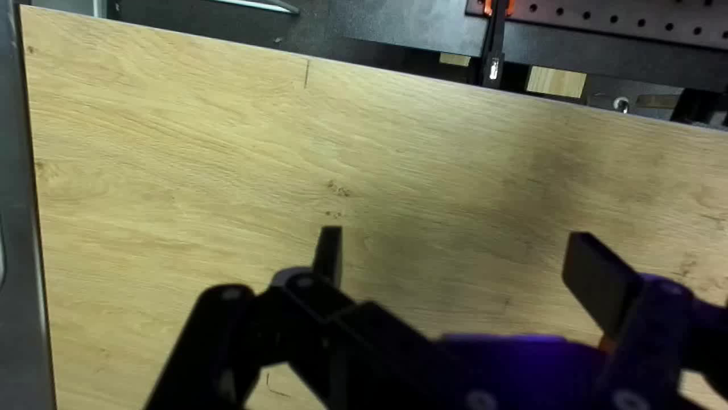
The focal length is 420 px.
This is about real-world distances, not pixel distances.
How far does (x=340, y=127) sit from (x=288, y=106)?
0.053 metres

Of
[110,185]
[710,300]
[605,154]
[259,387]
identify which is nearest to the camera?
[605,154]

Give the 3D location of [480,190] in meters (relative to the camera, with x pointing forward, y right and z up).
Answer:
(0.392, 0.107, 0.015)

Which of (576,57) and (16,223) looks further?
(16,223)

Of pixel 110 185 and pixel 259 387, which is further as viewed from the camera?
pixel 259 387

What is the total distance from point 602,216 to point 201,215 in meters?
0.397

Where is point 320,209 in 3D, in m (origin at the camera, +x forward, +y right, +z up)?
(0.421, -0.046, -0.002)

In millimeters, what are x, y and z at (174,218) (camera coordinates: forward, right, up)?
(449, -207, -13)

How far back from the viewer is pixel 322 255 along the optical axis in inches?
5.25

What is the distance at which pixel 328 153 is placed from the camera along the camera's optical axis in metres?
0.403

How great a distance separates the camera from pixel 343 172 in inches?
15.97

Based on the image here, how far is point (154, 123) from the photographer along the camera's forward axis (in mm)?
419

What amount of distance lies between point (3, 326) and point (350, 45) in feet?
1.821

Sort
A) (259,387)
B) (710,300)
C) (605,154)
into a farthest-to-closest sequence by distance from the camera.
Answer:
(259,387)
(710,300)
(605,154)

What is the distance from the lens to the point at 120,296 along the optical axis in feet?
1.614

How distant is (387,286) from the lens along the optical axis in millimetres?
436

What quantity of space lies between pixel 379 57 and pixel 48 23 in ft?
1.069

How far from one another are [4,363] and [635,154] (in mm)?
775

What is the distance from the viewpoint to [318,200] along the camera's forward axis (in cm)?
41.8

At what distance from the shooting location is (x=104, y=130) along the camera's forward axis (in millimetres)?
430

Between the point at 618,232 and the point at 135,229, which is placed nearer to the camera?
the point at 618,232

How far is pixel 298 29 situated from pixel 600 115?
318 mm

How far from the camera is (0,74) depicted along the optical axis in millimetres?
423
